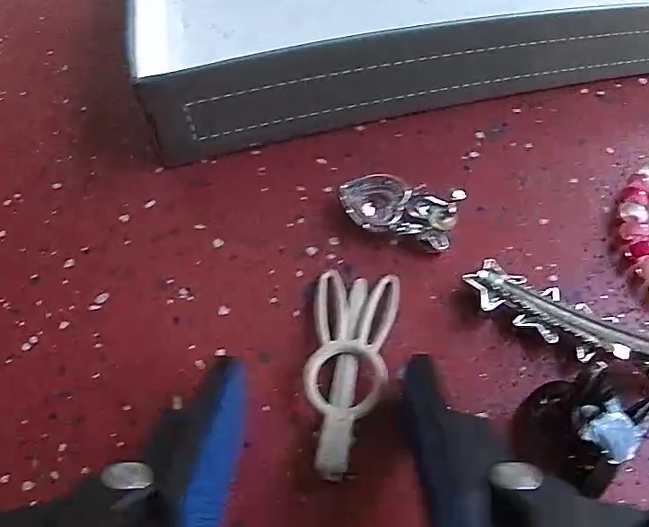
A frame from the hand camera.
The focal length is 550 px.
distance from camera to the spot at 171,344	14.2cm
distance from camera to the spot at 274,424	12.9cm
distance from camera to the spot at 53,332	14.6cm
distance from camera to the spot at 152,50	17.5cm
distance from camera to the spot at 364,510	11.7cm
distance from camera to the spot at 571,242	15.0cm
